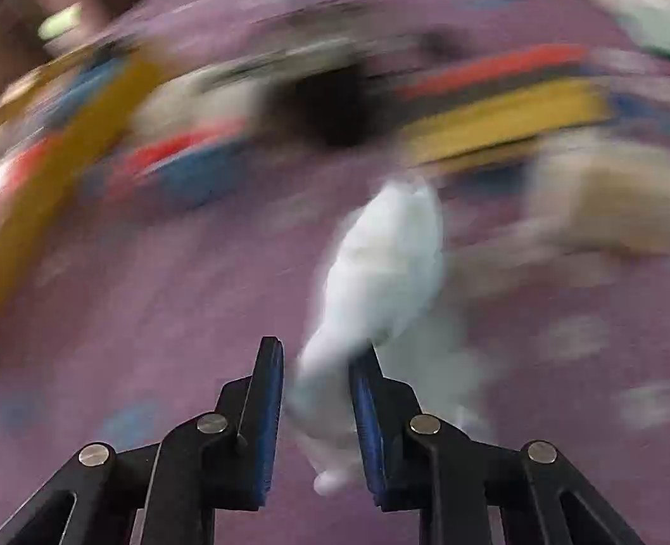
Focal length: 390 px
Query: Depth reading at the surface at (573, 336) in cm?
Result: 13.2 cm
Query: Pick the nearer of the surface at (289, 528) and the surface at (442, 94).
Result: the surface at (289, 528)
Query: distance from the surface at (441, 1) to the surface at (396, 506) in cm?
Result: 34.6 cm
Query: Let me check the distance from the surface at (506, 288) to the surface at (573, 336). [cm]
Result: 3.5 cm
